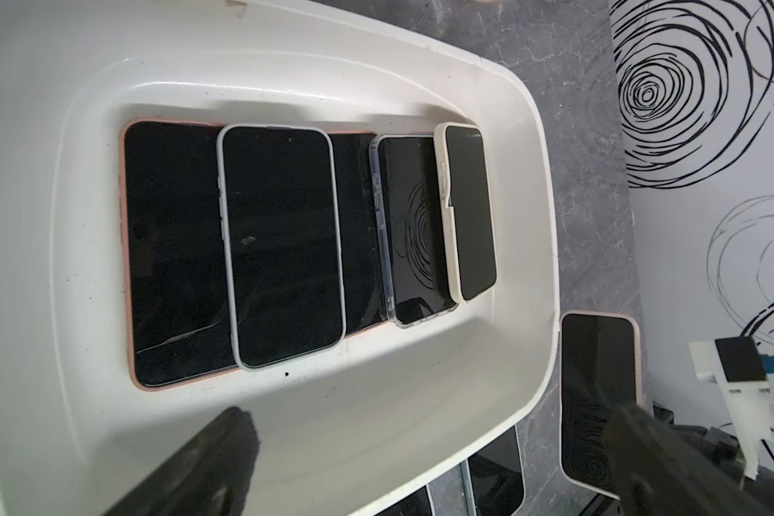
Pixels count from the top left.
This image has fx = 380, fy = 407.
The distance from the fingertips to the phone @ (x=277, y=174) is 200 mm.
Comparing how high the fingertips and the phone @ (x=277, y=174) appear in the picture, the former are lower.
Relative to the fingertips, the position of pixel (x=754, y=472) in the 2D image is lower.
